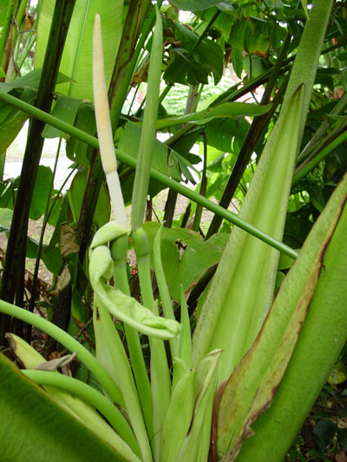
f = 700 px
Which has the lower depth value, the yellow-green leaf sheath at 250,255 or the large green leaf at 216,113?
yellow-green leaf sheath
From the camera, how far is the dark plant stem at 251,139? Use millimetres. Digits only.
1806
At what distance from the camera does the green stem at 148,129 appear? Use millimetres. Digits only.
905
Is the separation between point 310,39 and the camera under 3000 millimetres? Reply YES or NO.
YES
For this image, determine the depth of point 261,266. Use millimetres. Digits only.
1101
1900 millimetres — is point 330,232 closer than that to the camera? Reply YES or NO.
YES
